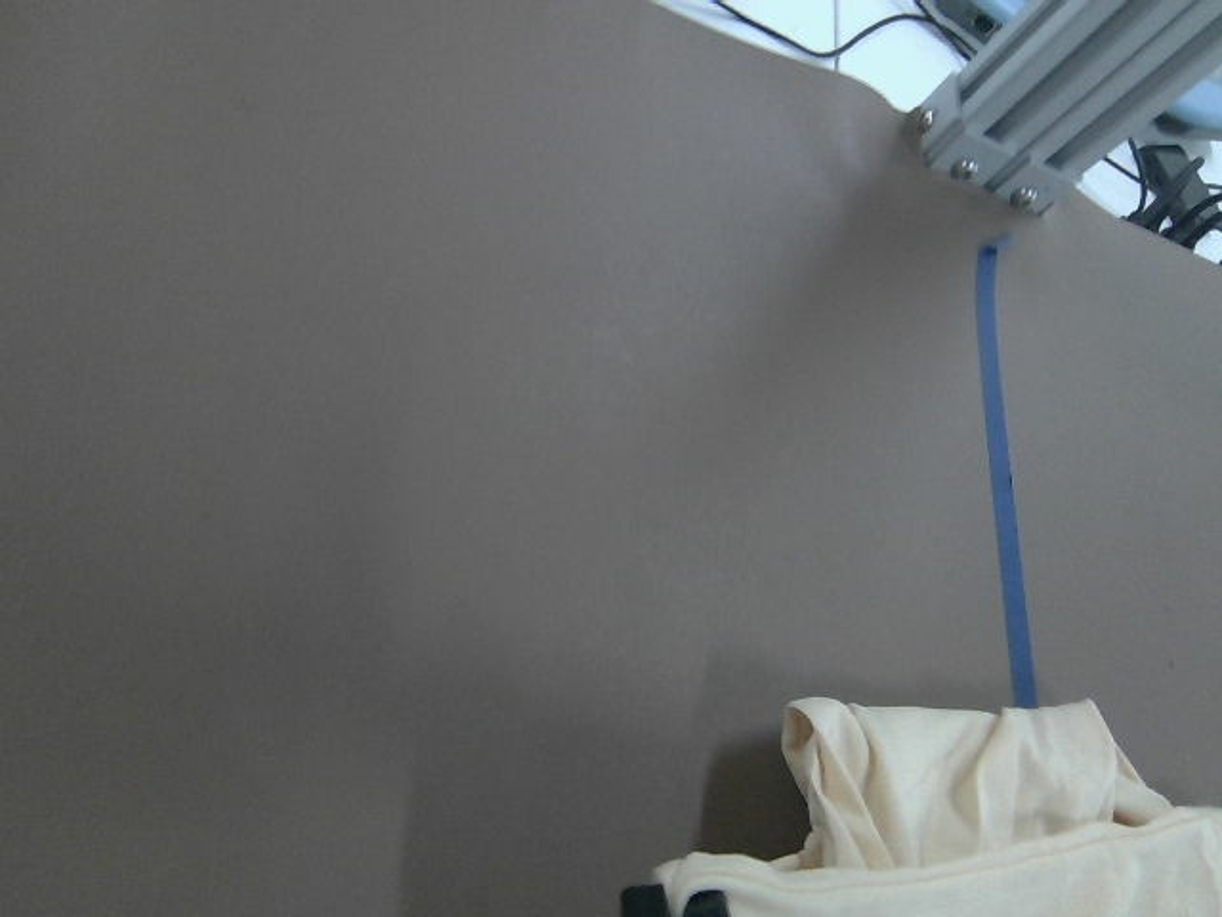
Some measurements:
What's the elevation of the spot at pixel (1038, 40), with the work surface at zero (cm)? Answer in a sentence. Its height is 7.4 cm.
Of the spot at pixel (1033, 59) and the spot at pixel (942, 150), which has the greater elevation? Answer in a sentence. It's the spot at pixel (1033, 59).
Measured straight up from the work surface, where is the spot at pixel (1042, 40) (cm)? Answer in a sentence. It's 7.5 cm up.
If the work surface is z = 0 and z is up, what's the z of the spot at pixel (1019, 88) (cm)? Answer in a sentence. Its height is 6.0 cm.
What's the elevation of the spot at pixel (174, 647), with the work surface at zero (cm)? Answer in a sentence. Its height is 0.0 cm.
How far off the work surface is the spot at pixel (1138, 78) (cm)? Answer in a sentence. It's 8.7 cm up.
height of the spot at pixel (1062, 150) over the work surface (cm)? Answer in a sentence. It's 4.7 cm up.
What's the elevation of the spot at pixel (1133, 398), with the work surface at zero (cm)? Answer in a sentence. Its height is 0.0 cm.
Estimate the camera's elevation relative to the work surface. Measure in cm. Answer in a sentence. It's 22.1 cm up.
